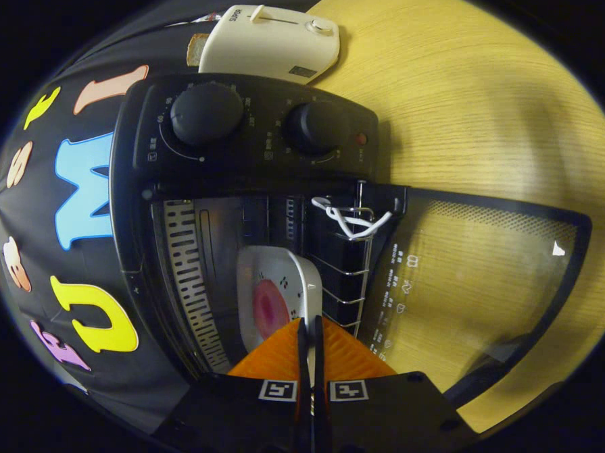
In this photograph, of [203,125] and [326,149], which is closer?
[203,125]

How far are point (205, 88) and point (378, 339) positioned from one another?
0.245 m

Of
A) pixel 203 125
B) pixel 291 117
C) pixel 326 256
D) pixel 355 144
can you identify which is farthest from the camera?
pixel 326 256

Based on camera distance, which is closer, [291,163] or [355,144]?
[291,163]

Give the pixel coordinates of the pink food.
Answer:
(270,308)

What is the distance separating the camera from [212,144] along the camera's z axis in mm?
90

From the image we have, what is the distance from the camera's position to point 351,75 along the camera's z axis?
17.7 centimetres

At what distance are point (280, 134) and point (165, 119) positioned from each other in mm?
62

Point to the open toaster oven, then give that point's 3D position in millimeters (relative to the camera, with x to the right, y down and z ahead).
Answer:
[243, 138], at (-30, -50, 97)

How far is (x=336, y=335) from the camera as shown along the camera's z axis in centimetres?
11.0

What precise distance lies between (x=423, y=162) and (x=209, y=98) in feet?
0.469

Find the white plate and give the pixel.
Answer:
(283, 280)

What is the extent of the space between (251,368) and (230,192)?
0.324 feet

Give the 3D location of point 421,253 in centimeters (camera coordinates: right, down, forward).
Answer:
(8.4, 2.2, 13.8)

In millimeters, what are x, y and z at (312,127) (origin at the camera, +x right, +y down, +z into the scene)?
(5, -60, 104)

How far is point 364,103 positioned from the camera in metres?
0.172

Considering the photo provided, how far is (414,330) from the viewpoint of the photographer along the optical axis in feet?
0.454

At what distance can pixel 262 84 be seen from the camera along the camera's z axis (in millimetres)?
95

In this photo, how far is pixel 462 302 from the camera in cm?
10.9

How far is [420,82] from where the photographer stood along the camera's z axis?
11.7 cm

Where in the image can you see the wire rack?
(347, 273)

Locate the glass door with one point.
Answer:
(472, 280)
